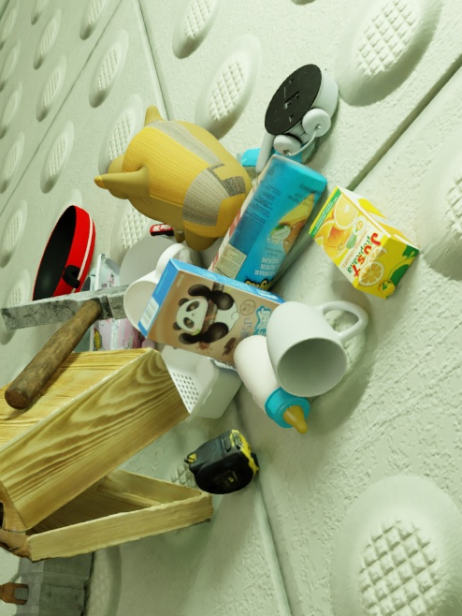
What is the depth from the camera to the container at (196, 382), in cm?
104.1
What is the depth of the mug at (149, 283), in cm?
109.9
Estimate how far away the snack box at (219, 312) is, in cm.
95.0
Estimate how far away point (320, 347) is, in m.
0.831
